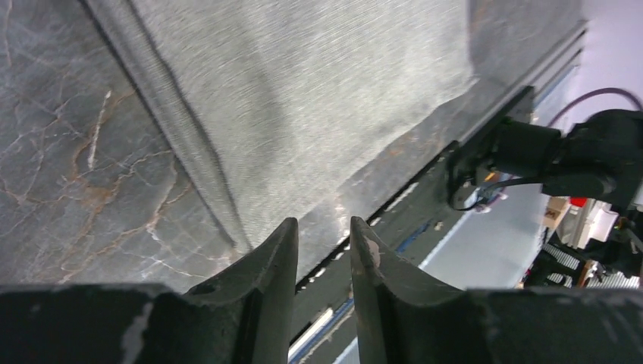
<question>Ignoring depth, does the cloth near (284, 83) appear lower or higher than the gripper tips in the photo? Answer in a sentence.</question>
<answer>The cloth near (284, 83) is higher in the photo.</answer>
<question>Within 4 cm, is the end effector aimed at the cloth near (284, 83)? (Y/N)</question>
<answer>Y</answer>
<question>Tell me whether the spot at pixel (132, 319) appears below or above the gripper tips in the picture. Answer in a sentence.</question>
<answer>The spot at pixel (132, 319) appears below the gripper tips in the picture.</answer>
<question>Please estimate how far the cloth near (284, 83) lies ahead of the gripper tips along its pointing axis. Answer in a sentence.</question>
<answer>The cloth near (284, 83) lies ahead of the gripper tips, along the gripper axis, by 79 mm.</answer>
